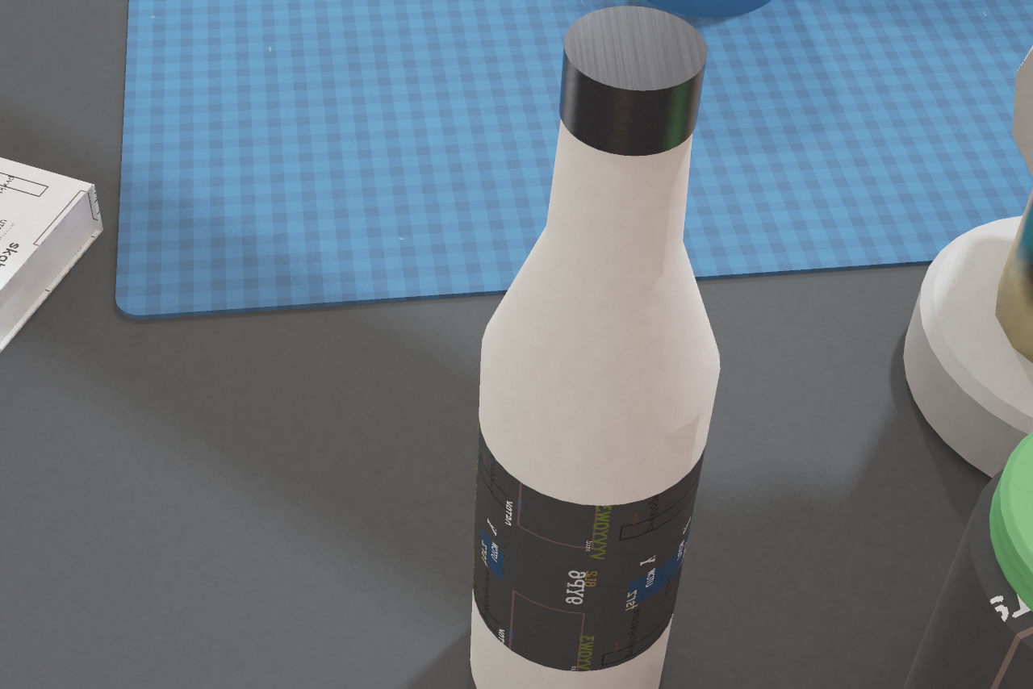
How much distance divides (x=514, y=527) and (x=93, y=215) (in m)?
0.281

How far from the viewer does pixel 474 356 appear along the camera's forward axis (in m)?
0.589

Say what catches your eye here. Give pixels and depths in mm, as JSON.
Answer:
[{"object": "bottle", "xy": [597, 380], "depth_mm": 372}]

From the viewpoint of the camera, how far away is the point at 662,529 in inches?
16.29

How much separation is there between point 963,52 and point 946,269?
192mm

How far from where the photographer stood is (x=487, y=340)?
0.397 m

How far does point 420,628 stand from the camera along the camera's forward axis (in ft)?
1.658

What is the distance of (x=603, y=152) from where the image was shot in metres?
0.338

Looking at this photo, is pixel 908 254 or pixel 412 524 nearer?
pixel 412 524

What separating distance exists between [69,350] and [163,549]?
0.100 meters

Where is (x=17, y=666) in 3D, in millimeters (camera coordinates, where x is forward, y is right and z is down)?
(490, -153, 99)

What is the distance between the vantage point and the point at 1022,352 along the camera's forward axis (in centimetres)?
55.1

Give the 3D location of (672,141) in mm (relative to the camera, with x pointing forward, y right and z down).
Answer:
(336, 33, -43)

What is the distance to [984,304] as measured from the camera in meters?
0.568

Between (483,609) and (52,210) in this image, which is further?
(52,210)

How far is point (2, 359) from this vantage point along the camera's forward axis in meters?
0.578

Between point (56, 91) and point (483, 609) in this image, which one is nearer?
point (483, 609)

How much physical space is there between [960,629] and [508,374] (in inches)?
5.72
